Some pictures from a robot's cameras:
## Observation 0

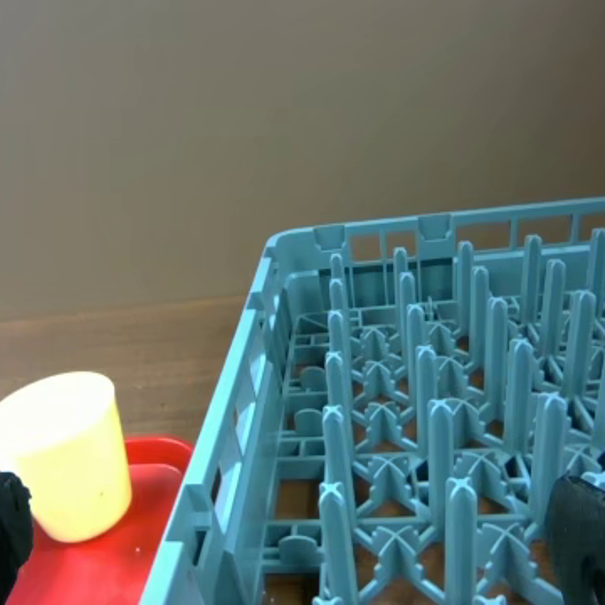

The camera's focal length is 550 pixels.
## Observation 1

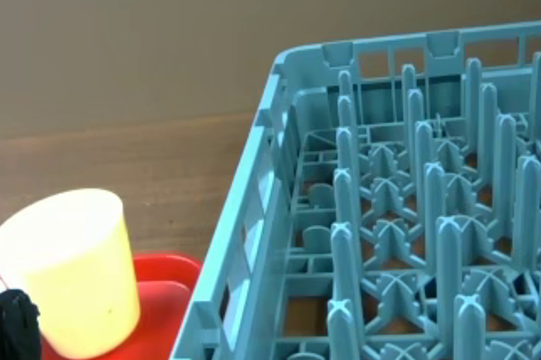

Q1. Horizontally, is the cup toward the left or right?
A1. Left.

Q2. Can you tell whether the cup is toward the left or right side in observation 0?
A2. Left.

